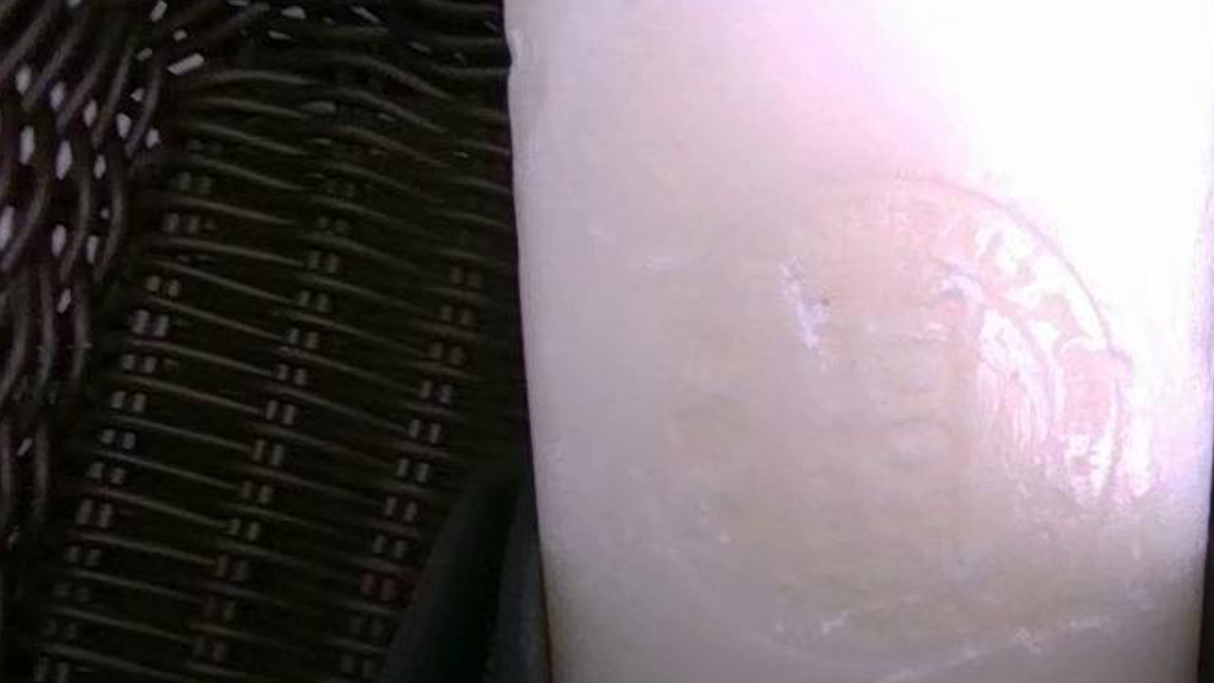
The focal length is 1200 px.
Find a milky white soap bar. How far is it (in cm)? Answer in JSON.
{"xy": [871, 88], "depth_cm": 9.6}
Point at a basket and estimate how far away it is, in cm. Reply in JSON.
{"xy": [54, 338], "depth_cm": 17.1}
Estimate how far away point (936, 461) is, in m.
0.103
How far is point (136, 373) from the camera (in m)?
0.179
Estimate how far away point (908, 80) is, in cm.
9.6
